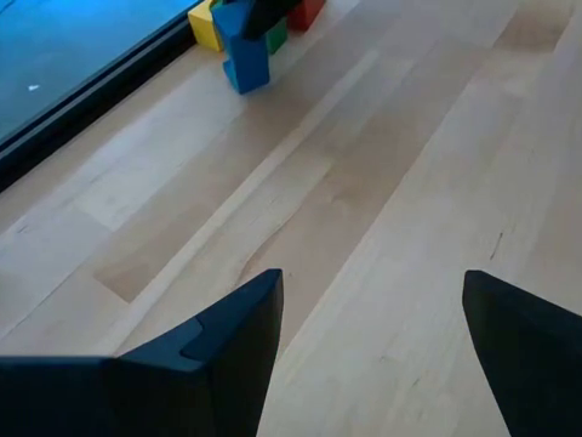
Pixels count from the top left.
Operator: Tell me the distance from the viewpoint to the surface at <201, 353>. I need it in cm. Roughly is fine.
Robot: approx. 6cm
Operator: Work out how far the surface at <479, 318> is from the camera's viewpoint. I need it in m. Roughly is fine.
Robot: approx. 0.09m
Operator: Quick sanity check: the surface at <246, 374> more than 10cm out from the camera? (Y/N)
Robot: N
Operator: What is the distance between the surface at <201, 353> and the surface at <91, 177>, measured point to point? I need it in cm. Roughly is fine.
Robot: approx. 28cm
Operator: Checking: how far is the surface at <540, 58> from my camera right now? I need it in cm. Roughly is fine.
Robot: approx. 32cm
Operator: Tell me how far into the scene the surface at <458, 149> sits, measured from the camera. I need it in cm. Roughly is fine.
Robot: approx. 28cm
